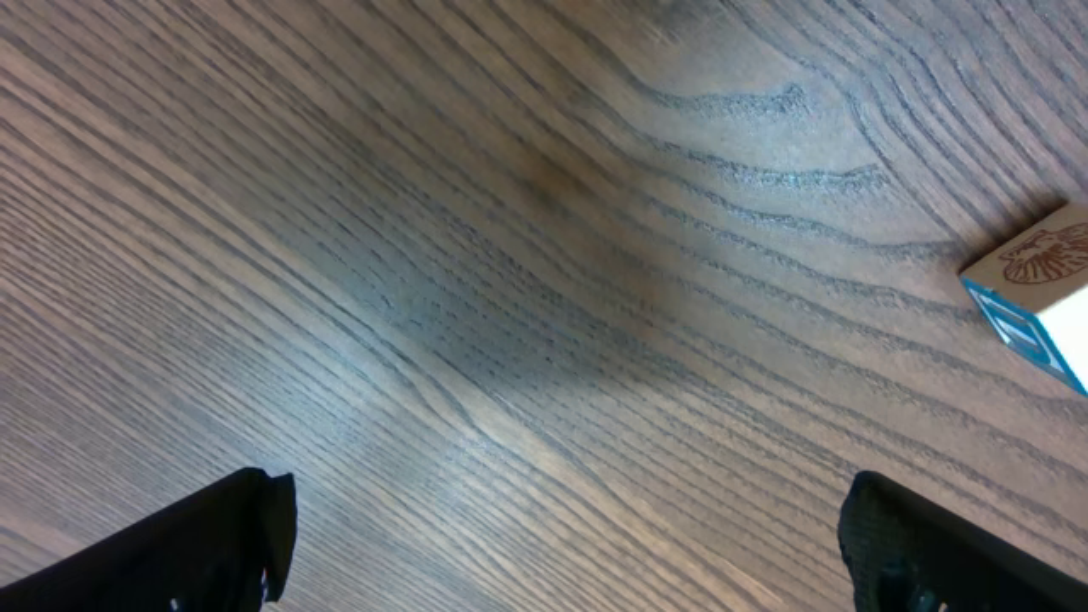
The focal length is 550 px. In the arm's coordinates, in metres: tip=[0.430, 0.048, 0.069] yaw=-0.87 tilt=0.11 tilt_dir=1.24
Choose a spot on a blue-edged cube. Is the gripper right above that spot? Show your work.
Blue-edged cube: pixel (1025, 283)
Going straight down, the gripper lands at: (556, 331)
Gap right in the image ≈ 0.112 m
Gap up in the image ≈ 0.026 m
Image right, in the arm's axes = (cos(yaw), sin(yaw)) = (cos(-0.87), sin(-0.87)) = (0.645, -0.764)
Image up, in the arm's axes = (-sin(yaw), cos(yaw)) = (0.764, 0.645)
Move = gap right × image right + gap up × image up = 0.112 × (0.645, -0.764) + 0.026 × (0.764, 0.645) = (0.092, -0.069) m
New position = tip + move = (0.430, 0.048) + (0.092, -0.069) = (0.522, -0.021) m
Distance to move = √(0.092² + (-0.069)²) = 0.115 m
Lined up (within 0.02 m)? 0.115 ≥ 0.02, so no
